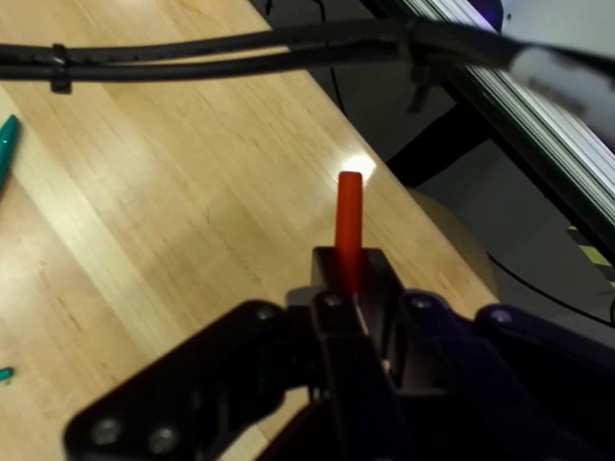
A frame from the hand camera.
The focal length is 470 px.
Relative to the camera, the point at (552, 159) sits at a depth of 16.3 inches.
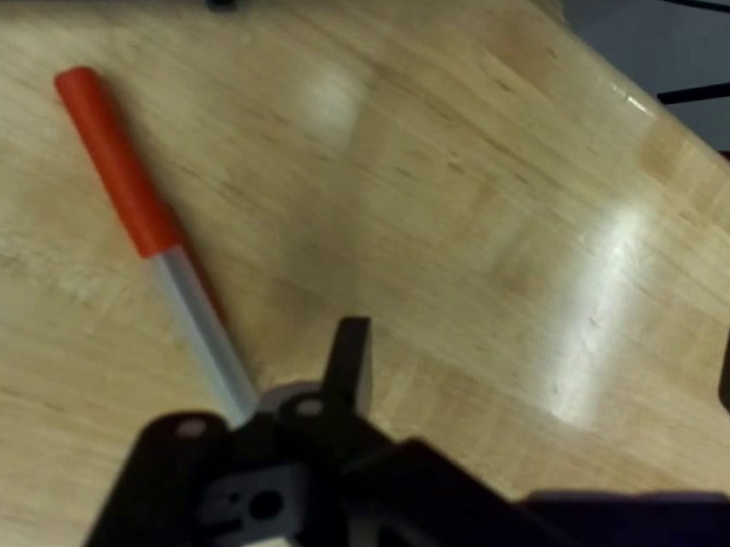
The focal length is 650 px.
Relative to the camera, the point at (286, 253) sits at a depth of 6.5 inches.
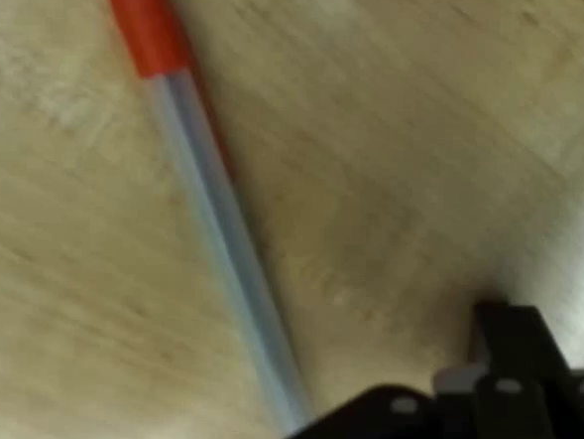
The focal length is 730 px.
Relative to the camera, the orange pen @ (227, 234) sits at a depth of 5.8 inches.
